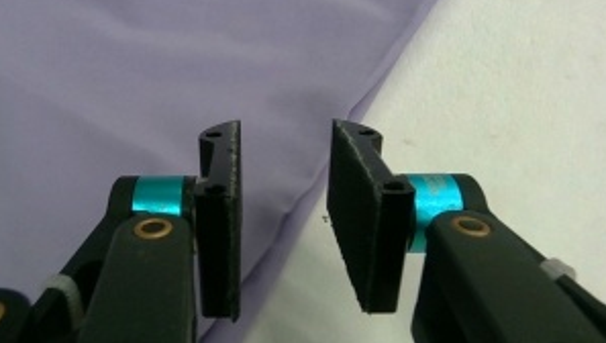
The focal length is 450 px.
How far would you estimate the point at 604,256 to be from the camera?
5.30 inches

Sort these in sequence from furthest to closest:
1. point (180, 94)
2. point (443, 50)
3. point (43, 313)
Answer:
point (443, 50), point (180, 94), point (43, 313)

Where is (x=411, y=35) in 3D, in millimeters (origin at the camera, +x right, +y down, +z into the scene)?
(39, -50, 170)

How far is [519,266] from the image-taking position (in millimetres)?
67

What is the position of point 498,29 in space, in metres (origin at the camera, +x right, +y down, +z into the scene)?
(0.072, -0.053, 0.175)

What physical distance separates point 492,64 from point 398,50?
0.108 feet

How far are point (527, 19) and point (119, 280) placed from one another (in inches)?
7.01

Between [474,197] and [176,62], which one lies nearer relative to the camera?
[474,197]

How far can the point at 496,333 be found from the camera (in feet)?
0.178

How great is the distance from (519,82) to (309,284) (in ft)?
0.341

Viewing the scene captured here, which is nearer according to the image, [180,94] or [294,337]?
[294,337]

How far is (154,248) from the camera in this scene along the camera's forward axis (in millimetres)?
67

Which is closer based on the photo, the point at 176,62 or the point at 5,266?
the point at 5,266

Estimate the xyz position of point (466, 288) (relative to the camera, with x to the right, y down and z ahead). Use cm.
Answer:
(2.2, 1.6, 6.3)

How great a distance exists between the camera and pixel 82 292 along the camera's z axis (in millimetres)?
68

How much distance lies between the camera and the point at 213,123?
0.143 metres

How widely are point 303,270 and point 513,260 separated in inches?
2.56

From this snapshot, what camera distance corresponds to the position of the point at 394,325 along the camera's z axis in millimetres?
119

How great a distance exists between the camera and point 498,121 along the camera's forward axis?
0.505 feet

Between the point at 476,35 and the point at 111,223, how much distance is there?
14.9 cm

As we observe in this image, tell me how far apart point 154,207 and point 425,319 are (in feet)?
0.173

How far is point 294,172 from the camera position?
0.137 metres

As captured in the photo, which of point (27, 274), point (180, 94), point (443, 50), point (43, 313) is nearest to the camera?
point (43, 313)
